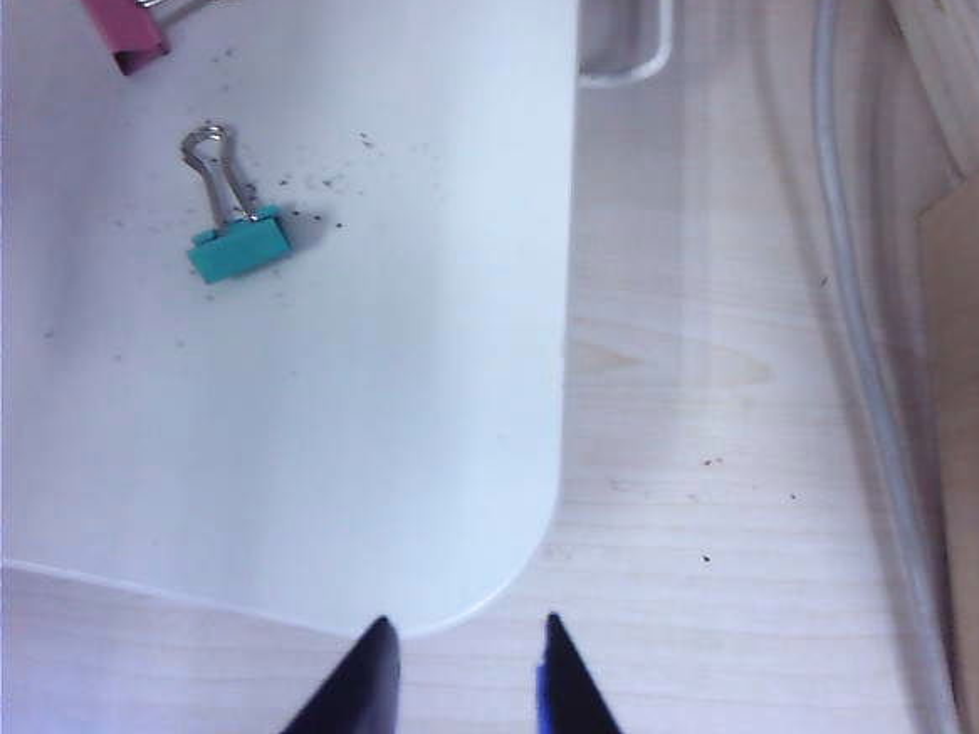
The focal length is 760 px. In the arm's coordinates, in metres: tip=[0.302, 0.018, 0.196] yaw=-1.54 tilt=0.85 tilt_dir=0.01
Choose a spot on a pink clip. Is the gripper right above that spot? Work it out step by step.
Pink clip: at (131, 36)
Spot straight below the gripper: (506, 591)
Error right in the picture ≈ -0.119 m
Error up in the picture ≈ 0.158 m
Picture right, in the arm's axes = (cos(yaw), sin(yaw)) = (cos(-1.54), sin(-1.54)) = (0.031, -1.000)
Picture up, in the arm's axes = (-sin(yaw), cos(yaw)) = (1.000, 0.031)
Move = error right * picture right + error up * picture up = -0.119 * (0.031, -1.000) + 0.158 * (1.000, 0.031) = (0.154, 0.124) m
New position = tip + move = (0.302, 0.018) + (0.154, 0.124) = (0.456, 0.142) m
Distance to move = sqrt(0.154^2 + 0.124^2) = 0.198 m
Lined up (within 0.02 m)? 0.198 >= 0.02, so no
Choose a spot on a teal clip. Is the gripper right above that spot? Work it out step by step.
Teal clip: at (244, 242)
Spot straight below the gripper: (506, 591)
Error right in the picture ≈ -0.077 m
Error up in the picture ≈ 0.092 m
Picture right, in the arm's axes = (cos(yaw), sin(yaw)) = (cos(-1.54), sin(-1.54)) = (0.031, -1.000)
Picture up, in the arm's axes = (-sin(yaw), cos(yaw)) = (1.000, 0.031)
Move = error right * picture right + error up * picture up = -0.077 * (0.031, -1.000) + 0.092 * (1.000, 0.031) = (0.090, 0.080) m
New position = tip + move = (0.302, 0.018) + (0.090, 0.080) = (0.392, 0.098) m
Distance to move = sqrt(0.090^2 + 0.080^2) = 0.120 m
Lined up (within 0.02 m)? 0.120 >= 0.02, so no
